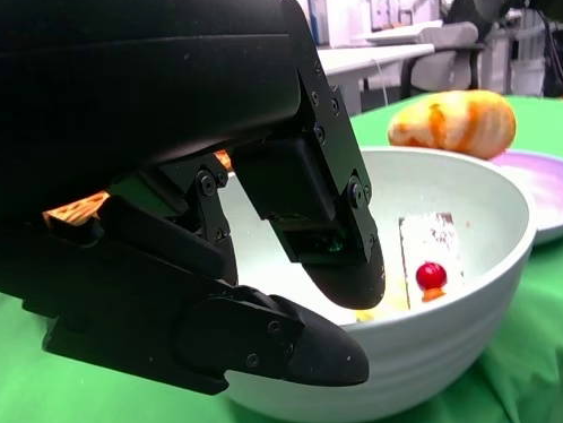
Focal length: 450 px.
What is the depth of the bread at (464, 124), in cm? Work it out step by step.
Real size: about 10.7 cm
Opposite edges: (389, 124), (516, 124)
Size in the image = 516 - 389 = 127 px
Depth = focal length * real size / size in the image = 450 * 10.7 / 127 = 37.9 cm
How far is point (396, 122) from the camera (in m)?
0.378
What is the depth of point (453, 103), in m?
0.359
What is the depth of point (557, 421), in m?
0.255
